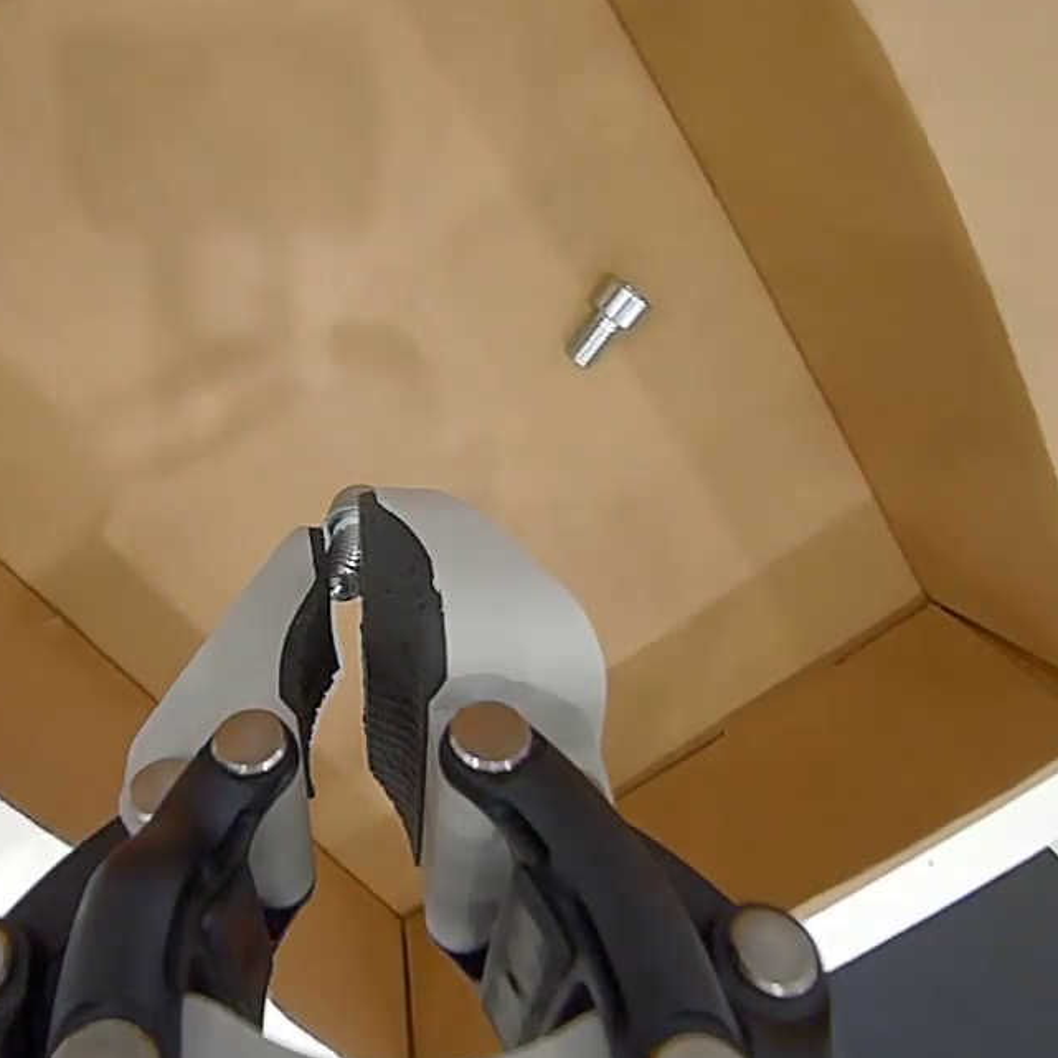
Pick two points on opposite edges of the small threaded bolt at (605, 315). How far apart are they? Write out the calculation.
Real size ≈ 2.2 cm
Edges: (568, 353), (634, 287)
Size in pixels = √((634 − 568)² + (353 − 287)²) = 93 px
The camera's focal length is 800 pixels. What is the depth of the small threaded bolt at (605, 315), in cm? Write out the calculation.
Depth = focal length × real size ÷ size in pixels = 800 × 2.2 ÷ 93 = 18.9 cm
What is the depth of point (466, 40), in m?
0.17
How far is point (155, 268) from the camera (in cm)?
18.6
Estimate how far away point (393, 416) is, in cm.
20.4
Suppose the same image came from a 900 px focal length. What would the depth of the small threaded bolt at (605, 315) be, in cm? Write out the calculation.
Depth = focal length × real size ÷ size in pixels = 900 × 2.2 ÷ 93 = 21.3 cm
